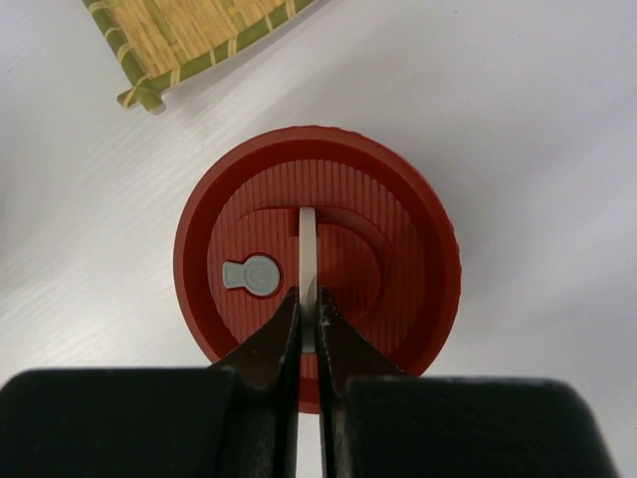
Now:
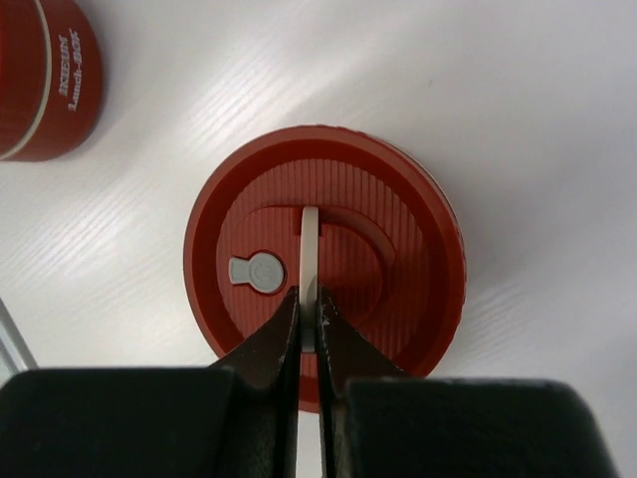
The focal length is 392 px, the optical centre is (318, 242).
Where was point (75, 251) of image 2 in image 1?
out of view
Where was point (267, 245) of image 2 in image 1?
moved
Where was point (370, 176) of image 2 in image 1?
moved
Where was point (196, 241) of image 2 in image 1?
moved
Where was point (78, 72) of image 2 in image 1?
out of view
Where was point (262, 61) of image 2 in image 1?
[126, 240]
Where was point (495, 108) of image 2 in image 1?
hidden
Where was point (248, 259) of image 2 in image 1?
moved
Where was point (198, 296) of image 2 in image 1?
moved
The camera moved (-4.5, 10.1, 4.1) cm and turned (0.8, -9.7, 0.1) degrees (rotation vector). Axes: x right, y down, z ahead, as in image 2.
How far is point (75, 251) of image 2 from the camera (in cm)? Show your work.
In image 1: out of view, so can't triangulate
Depth by eye ≈ 27.4 cm
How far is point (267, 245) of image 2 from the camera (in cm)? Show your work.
In image 1: it moved, so can't triangulate
Depth by eye ≈ 15.4 cm
